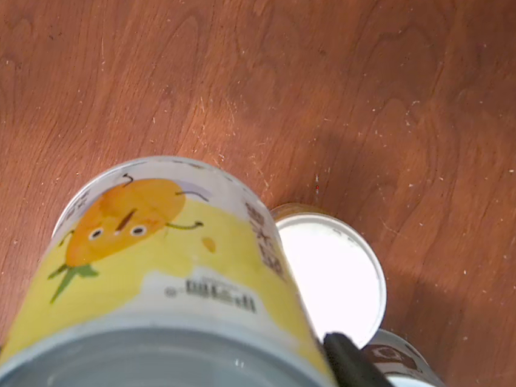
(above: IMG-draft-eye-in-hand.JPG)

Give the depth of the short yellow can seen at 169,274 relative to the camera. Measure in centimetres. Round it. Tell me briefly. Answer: Roughly 7 cm from the viewpoint.
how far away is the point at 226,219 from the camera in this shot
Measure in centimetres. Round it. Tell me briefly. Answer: About 10 cm.
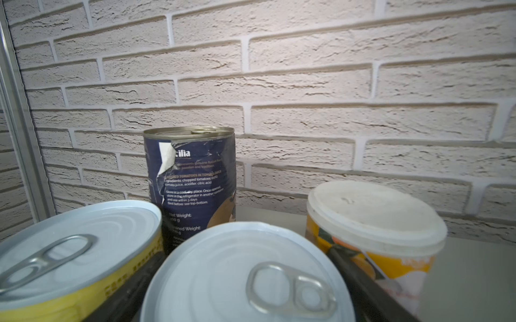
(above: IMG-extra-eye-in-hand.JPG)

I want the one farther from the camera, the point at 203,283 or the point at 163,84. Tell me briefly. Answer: Probably the point at 163,84.
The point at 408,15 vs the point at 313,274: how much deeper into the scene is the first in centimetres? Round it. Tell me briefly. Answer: Depth difference is 14 cm.
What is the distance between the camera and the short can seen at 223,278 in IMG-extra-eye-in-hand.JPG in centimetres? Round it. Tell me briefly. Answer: Roughly 7 cm.
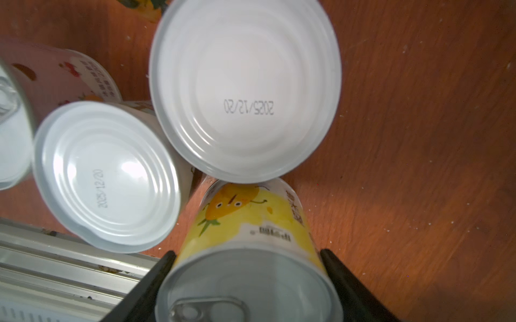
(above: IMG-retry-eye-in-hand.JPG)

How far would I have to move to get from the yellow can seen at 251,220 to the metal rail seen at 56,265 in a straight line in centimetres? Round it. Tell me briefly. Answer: About 26 cm.
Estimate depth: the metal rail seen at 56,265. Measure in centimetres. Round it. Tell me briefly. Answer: Close to 20 cm.
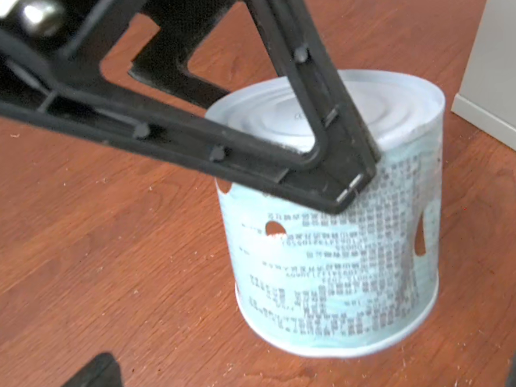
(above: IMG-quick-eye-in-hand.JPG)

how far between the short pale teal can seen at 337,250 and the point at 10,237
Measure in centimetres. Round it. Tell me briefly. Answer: Straight line: 35 cm.
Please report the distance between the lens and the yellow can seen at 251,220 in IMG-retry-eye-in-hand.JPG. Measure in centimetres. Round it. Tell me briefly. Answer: It's about 7 cm away.
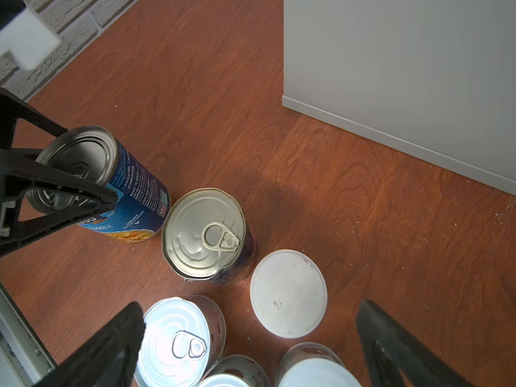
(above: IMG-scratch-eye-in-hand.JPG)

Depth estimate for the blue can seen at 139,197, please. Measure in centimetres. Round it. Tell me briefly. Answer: Depth: 22 cm.
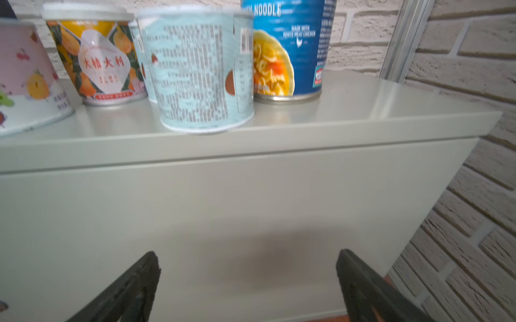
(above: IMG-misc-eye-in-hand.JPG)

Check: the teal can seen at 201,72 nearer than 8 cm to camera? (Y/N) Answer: N
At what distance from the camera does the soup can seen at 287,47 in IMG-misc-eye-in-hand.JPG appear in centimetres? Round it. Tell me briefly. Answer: The depth is 13 cm.
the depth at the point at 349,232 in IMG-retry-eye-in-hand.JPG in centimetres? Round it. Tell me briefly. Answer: Estimated at 16 cm.
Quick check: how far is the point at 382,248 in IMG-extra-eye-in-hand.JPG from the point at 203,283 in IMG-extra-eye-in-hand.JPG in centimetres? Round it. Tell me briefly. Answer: It's about 8 cm.
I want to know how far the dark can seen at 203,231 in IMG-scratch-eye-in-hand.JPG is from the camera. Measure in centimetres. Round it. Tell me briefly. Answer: Approximately 18 cm.
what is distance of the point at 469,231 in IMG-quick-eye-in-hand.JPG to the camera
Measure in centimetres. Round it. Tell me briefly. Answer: The camera is 29 cm from the point at 469,231 in IMG-quick-eye-in-hand.JPG.
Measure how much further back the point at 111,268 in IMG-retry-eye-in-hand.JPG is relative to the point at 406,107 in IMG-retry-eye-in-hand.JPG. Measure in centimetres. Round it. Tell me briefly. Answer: Just about 7 cm.
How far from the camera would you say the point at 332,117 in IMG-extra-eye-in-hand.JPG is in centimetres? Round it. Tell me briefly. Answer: Approximately 27 cm.
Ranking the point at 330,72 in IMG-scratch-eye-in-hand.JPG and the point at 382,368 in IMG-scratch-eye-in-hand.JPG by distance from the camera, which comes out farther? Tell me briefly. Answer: That would be the point at 330,72 in IMG-scratch-eye-in-hand.JPG.
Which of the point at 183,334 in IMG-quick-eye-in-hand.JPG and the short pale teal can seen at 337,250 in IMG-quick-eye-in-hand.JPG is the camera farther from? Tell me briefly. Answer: the point at 183,334 in IMG-quick-eye-in-hand.JPG
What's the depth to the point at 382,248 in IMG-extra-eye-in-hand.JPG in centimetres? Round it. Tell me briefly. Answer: 8 cm from the camera.
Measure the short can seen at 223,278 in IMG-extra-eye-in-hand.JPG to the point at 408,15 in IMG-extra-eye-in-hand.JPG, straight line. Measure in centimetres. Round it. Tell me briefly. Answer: Around 32 cm, point to point.
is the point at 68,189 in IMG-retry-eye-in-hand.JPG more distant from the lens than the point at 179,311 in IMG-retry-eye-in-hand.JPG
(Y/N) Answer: Y
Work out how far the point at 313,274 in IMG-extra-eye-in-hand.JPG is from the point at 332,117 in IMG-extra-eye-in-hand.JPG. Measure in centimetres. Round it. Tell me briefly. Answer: ~24 cm
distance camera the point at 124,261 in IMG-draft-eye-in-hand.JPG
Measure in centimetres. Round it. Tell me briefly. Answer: It's roughly 8 cm from the lens.
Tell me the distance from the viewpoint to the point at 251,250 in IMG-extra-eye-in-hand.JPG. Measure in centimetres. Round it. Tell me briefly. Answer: Estimated at 9 cm.
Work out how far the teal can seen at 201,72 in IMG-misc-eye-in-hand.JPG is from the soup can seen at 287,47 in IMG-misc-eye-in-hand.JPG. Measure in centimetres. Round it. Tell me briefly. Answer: It comes to 7 cm.
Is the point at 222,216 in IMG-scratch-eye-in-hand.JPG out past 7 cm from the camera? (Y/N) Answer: Y
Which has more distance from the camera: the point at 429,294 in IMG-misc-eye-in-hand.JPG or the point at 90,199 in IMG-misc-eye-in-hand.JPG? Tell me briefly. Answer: The point at 429,294 in IMG-misc-eye-in-hand.JPG is farther.
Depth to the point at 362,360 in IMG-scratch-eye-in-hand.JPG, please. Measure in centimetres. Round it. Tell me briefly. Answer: 23 cm or so.
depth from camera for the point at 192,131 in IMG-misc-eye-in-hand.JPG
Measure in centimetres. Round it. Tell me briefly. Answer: 12 cm, roughly.
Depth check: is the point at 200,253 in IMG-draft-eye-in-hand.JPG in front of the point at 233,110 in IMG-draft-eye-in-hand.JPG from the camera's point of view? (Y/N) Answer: Y
